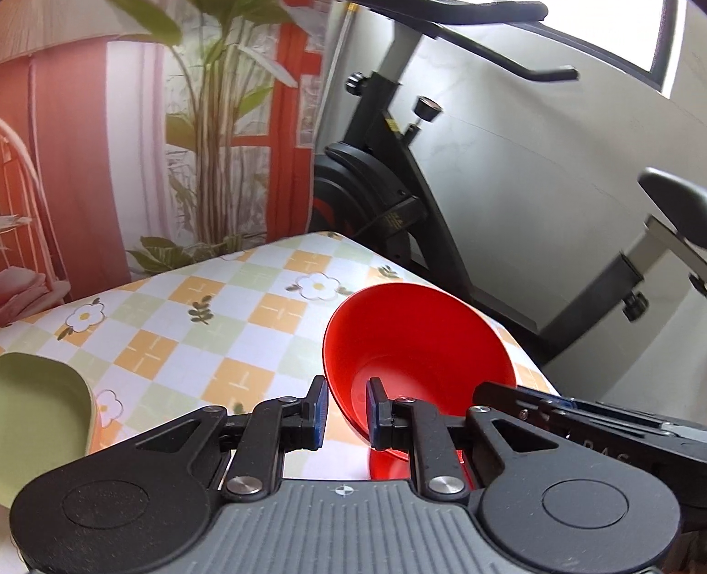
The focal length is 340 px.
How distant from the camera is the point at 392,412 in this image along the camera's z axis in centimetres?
10.9

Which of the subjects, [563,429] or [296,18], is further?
[296,18]

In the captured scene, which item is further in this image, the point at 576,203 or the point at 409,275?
the point at 576,203

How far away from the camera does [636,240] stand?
43.3 centimetres

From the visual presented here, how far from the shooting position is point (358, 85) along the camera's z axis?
2.168ft

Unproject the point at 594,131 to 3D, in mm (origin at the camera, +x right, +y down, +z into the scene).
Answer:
(582, -382, 612)

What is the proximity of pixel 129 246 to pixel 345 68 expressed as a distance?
2.850 ft

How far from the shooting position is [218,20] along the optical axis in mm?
375

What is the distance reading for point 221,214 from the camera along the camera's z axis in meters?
0.605

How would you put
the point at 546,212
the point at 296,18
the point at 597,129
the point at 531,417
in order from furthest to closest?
the point at 546,212 > the point at 597,129 > the point at 296,18 > the point at 531,417

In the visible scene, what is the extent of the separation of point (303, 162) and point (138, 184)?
336mm

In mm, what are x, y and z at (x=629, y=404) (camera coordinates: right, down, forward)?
(823, 333, 722)

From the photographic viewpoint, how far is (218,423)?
0.085 meters

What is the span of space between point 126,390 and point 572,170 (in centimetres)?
96.4

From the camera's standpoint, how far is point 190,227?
568 mm

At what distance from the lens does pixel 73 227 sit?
0.391 metres

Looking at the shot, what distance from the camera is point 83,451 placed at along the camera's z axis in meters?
0.206

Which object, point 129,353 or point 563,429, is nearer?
point 563,429

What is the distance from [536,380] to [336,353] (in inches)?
13.83

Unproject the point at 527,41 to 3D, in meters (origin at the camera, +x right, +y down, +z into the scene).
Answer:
(0.438, -0.622, 0.612)

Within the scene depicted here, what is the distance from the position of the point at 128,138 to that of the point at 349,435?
495 mm

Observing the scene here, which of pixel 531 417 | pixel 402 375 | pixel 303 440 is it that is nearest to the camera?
pixel 303 440

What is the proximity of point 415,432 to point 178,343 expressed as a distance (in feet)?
1.088
